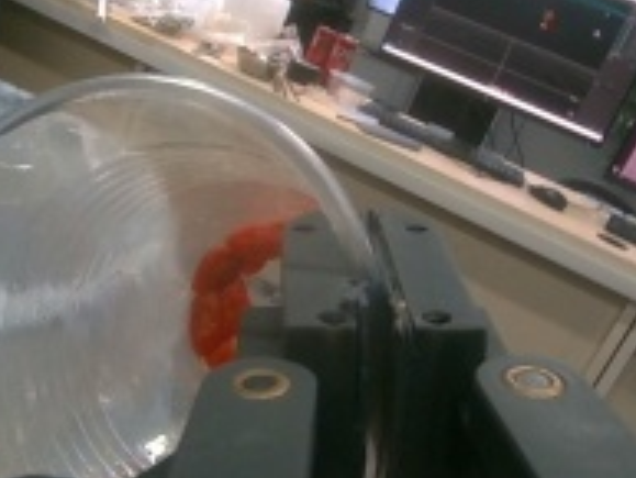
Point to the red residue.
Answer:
(225, 285)

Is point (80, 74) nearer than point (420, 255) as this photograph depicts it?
No

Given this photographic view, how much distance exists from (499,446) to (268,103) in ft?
4.90

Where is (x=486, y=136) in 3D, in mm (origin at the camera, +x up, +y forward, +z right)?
(268, 1883, 435)

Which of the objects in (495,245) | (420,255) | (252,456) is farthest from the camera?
(495,245)

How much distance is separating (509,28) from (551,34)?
99 millimetres

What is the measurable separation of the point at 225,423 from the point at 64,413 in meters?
0.11

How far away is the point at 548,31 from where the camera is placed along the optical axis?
5.573ft

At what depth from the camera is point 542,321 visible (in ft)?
4.90

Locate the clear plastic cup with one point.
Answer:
(87, 318)

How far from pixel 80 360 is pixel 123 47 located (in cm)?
153.2

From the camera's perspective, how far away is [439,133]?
1.81m

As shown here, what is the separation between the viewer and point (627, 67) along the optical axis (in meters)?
1.67

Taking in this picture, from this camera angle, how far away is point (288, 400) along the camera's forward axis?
0.223 ft

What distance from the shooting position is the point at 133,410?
0.17 metres

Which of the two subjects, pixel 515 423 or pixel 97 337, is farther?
pixel 97 337

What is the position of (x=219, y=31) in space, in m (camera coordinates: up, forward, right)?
(0.512, 1.740, -0.245)

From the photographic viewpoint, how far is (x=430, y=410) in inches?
3.06

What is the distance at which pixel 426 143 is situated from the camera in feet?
5.46
